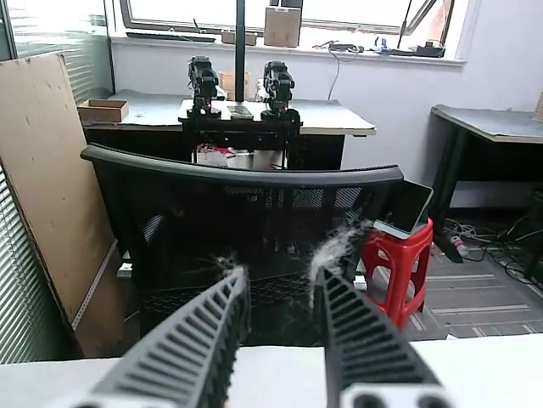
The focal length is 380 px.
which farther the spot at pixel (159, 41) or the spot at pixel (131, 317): spot at pixel (159, 41)
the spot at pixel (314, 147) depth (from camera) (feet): 5.9
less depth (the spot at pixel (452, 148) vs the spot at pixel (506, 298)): spot at pixel (506, 298)
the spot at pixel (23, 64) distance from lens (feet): 3.4
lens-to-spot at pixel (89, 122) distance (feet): 4.8
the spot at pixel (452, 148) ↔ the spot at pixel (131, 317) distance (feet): 6.1
